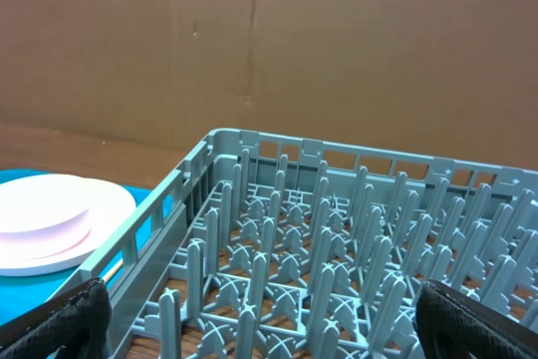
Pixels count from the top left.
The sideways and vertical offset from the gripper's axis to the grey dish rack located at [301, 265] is 4.1 cm right and 16.1 cm down.
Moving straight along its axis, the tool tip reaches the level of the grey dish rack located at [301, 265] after 20.9 cm.
